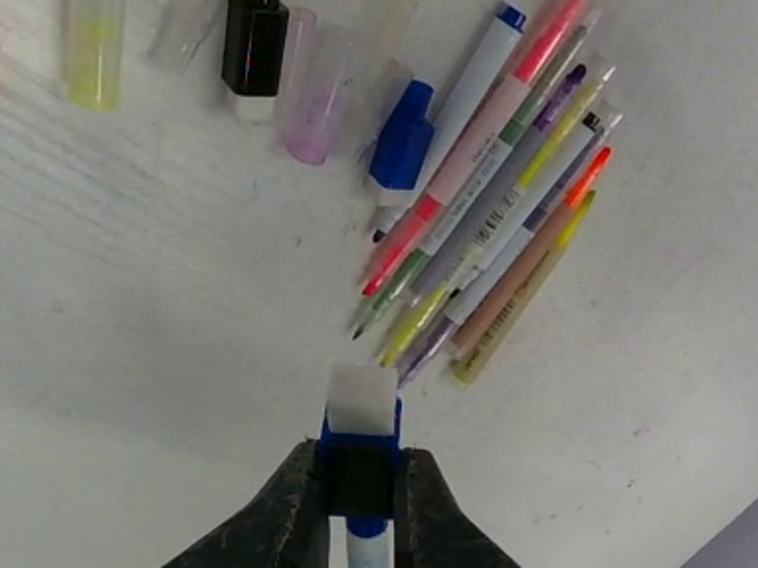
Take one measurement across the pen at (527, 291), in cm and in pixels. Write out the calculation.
True size: about 8.6 cm
Edge pixels: (456, 381), (579, 228)
Size in pixels = sqrt((579 - 456)^2 + (381 - 228)^2) = 196 px
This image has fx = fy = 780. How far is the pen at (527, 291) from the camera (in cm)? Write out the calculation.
Distance from the camera = focal length * true size / size in pixels = 780 * 8.6 / 196 = 34.2 cm
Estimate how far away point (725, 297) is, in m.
0.447
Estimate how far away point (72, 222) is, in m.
0.221
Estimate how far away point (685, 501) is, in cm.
66.0
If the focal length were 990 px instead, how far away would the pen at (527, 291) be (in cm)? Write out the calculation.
Distance from the camera = focal length * true size / size in pixels = 990 * 8.6 / 196 = 43.4 cm
